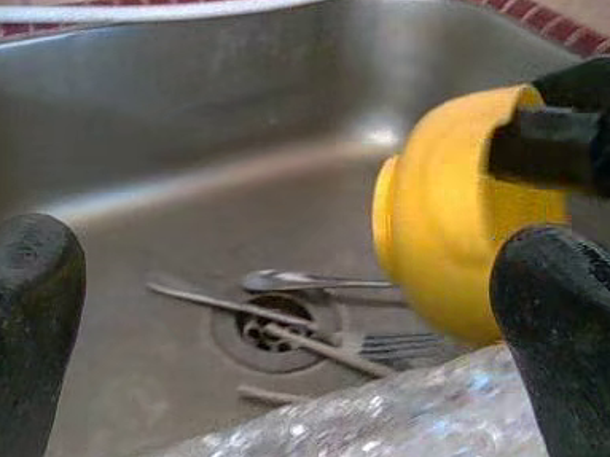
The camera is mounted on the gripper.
(1) What's the z-distance of point (260, 368) from the camera in cm? Answer in JSON.
Solution: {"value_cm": 38.5}
(2) How far away does point (500, 101) sit from the point where this was shot in cm? Answer in JSON.
Solution: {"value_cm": 23.3}
(3) Compute the depth of point (62, 177) in camera coordinates. In cm, please. Answer in JSON.
Solution: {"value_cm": 43.4}
